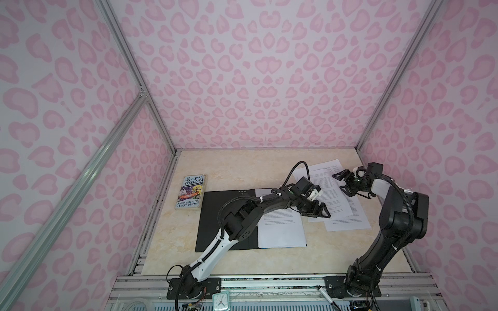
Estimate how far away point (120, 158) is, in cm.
81.4
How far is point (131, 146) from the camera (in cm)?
88.6
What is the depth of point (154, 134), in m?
1.079
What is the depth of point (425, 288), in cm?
74.7
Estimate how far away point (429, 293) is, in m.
0.734
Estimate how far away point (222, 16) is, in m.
0.758
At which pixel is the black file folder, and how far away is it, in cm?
(211, 198), 103.7 cm
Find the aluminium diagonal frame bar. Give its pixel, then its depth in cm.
(77, 189), 57.8 cm
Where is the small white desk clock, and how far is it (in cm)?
(220, 302), 69.8 cm
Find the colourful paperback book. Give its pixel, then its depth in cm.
(190, 197), 98.7 cm
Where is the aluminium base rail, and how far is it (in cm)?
(138, 288), 76.3 cm
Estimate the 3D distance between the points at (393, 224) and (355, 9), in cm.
78.4
